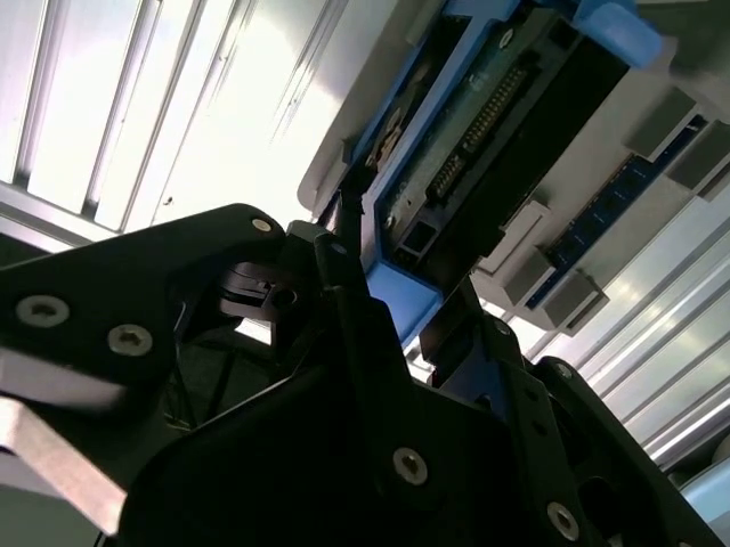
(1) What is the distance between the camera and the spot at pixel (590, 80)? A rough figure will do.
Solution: Close to 10 cm.
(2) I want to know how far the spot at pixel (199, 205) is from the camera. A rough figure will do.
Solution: Estimated at 28 cm.
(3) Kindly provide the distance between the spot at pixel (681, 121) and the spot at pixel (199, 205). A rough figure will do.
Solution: My estimate is 27 cm.
